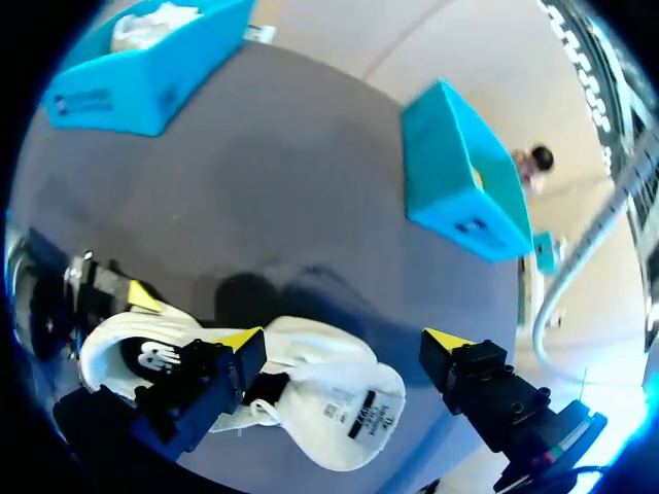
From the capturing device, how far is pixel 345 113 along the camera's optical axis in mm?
342

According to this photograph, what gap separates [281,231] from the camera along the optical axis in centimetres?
25.1

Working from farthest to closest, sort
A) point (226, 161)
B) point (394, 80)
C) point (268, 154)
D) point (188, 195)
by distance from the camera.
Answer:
point (394, 80), point (268, 154), point (226, 161), point (188, 195)

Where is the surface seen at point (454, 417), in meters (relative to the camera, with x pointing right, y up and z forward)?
(0.258, -0.384, 0.349)

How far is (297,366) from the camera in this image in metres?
0.154

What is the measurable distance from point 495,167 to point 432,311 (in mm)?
526

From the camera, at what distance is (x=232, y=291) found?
21.0cm

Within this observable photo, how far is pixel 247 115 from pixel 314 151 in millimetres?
120

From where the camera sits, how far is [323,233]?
0.909ft

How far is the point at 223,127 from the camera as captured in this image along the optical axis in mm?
229

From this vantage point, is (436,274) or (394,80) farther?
(394,80)

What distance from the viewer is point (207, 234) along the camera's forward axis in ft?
0.675

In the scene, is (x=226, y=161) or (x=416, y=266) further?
(x=416, y=266)

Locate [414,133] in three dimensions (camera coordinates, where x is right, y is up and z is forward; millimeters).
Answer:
(142, 243, 376)

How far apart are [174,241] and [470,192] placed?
370 millimetres

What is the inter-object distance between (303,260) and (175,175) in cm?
19.8

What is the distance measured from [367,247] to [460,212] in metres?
0.163

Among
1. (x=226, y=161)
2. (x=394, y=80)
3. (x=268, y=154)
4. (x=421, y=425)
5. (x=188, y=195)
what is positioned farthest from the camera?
(x=394, y=80)

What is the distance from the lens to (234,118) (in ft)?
0.781

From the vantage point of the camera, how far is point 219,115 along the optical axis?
22.7 cm

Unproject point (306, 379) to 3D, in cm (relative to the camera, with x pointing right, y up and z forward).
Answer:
(-3.1, -10.4, 15.6)

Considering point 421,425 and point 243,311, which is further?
point 421,425

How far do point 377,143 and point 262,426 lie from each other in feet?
1.570
